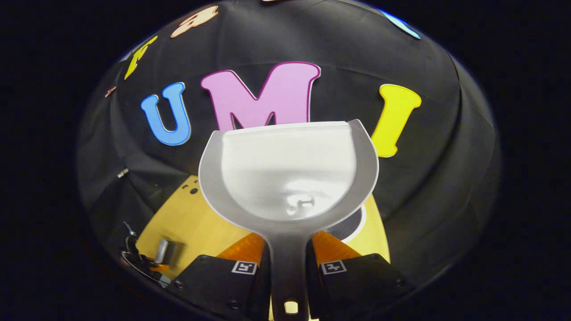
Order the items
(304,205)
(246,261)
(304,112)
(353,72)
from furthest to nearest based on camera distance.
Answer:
(304,112) > (353,72) > (304,205) > (246,261)

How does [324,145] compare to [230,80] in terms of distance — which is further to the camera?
[230,80]

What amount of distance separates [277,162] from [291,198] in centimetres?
5.4

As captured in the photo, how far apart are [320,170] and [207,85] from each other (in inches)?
15.89

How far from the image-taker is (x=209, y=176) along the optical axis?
0.152 m

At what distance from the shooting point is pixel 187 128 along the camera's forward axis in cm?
43.1

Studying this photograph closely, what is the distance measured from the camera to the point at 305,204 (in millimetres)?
154

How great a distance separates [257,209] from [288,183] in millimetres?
51

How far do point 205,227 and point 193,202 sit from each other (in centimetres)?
19.9

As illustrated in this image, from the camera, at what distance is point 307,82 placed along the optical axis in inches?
11.78

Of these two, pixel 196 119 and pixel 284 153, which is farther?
pixel 196 119

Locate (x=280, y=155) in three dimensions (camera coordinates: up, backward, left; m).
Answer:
(0.012, -0.179, 0.008)

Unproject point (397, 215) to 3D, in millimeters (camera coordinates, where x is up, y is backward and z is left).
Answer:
(-361, -632, -689)

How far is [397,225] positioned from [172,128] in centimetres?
128.9

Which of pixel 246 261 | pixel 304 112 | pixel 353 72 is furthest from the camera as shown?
pixel 304 112

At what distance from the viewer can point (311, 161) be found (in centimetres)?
17.3

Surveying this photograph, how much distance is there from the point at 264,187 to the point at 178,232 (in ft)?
1.946

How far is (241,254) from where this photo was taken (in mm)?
81

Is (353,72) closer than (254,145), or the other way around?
(254,145)

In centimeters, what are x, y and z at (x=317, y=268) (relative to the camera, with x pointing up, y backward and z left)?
(-7.4, -6.5, -2.0)

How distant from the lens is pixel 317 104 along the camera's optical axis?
1.129 ft

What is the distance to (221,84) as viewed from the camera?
1.007 ft

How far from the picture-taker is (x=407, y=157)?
1.357 feet
